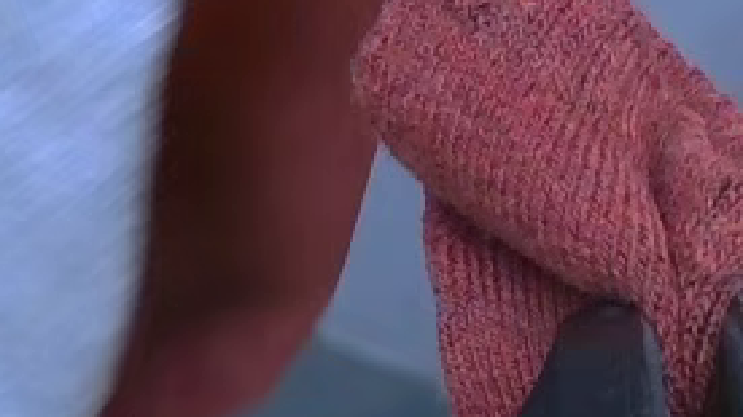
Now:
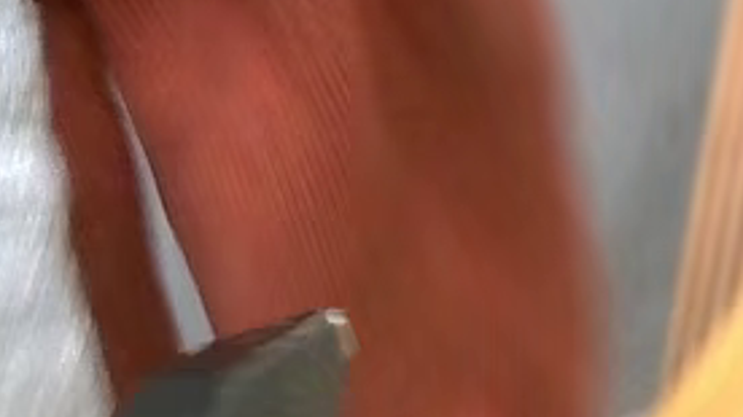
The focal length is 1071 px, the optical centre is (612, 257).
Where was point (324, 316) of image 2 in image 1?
moved
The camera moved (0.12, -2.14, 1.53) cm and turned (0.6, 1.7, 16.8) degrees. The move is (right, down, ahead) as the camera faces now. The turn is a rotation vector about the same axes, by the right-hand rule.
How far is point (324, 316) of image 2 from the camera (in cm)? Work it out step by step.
Same point in image 1: it moved, so can't triangulate
Depth ≈ 10.8 cm
